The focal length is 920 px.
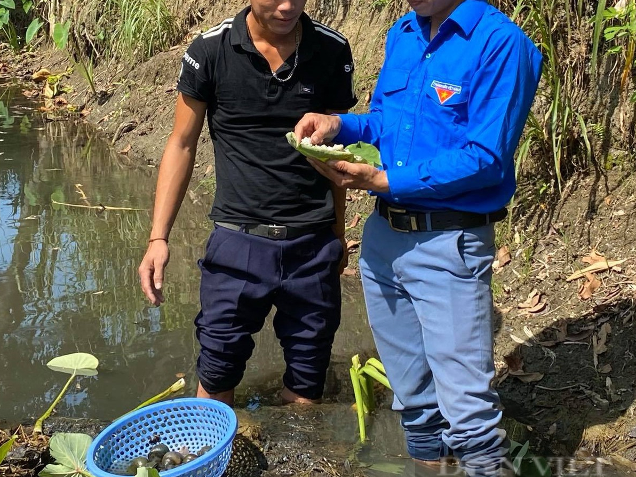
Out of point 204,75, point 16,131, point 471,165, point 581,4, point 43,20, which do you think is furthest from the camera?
point 43,20

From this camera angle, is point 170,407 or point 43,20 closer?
point 170,407

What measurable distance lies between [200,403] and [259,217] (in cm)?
64

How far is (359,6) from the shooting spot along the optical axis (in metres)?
6.16

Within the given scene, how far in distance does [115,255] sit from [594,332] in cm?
262

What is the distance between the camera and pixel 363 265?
295 cm

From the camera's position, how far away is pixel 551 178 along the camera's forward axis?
428cm

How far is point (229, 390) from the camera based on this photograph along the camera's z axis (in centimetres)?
330

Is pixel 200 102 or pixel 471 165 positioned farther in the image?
pixel 200 102

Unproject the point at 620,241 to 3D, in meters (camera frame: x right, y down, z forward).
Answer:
(1.27, 0.01, 3.91)

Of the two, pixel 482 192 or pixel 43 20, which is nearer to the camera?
pixel 482 192

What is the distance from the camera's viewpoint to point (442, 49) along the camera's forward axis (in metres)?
2.59

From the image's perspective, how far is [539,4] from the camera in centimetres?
400

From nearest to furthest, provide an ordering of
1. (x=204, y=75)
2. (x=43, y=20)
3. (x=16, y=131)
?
(x=204, y=75) → (x=16, y=131) → (x=43, y=20)

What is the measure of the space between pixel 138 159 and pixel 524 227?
3.63 meters

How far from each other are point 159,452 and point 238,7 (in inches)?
205

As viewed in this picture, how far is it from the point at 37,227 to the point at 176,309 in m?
1.46

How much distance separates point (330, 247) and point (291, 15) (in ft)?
2.65

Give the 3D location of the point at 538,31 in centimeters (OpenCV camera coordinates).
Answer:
(99, -93, 412)

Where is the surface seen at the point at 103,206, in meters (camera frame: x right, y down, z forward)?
(-1.37, -0.21, 5.83)

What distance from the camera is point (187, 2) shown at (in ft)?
26.2

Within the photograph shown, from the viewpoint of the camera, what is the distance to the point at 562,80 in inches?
167

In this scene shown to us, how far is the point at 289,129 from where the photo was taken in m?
3.06
